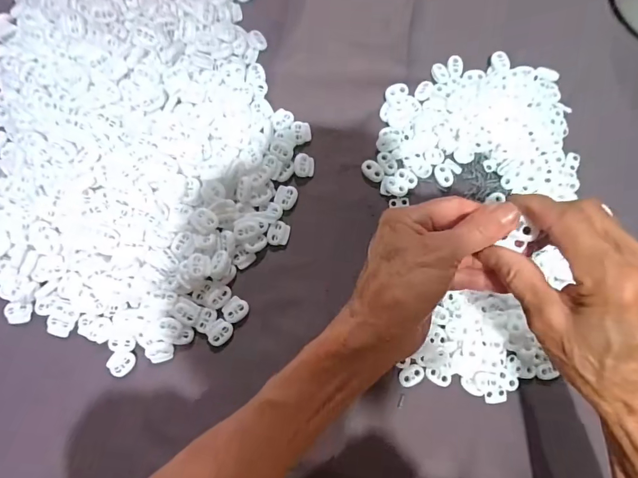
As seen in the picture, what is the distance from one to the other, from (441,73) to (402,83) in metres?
0.040

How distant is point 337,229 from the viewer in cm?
36.8

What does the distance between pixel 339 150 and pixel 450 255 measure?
0.620ft

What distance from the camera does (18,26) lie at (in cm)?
35.8

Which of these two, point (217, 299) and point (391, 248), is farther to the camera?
point (217, 299)

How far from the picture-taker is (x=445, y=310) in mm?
346

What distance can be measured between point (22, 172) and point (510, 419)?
0.464 m

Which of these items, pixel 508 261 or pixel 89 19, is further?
pixel 89 19

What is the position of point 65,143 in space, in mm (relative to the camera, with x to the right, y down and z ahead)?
(-212, -80, 336)

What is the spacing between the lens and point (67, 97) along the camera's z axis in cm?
34.3

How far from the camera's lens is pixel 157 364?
33.8cm

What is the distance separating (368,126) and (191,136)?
0.525 feet

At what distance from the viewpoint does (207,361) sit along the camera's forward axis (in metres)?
0.340

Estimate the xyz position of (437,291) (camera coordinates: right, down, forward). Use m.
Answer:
(0.065, 0.029, 0.221)

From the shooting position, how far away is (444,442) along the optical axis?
33.9 centimetres

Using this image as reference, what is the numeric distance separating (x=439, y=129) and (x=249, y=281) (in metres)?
0.221

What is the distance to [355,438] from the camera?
33.5 cm

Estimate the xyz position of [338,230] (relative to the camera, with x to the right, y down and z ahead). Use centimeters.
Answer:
(1.8, -0.8, 36.8)

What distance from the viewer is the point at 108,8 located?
1.167 feet

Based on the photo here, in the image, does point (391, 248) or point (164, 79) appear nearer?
point (391, 248)
